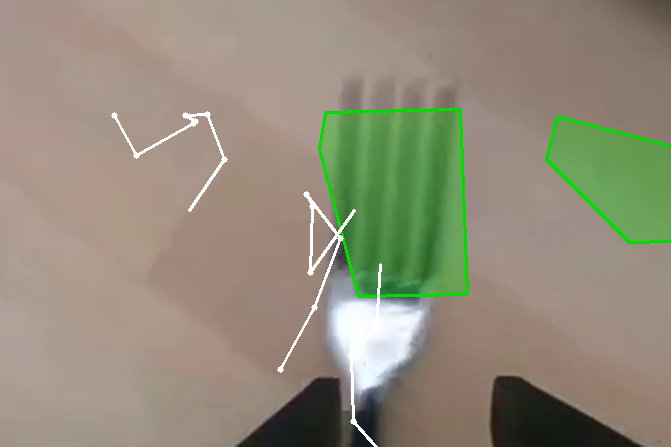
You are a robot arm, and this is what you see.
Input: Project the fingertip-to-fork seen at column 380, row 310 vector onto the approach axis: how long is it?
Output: 4 centimetres
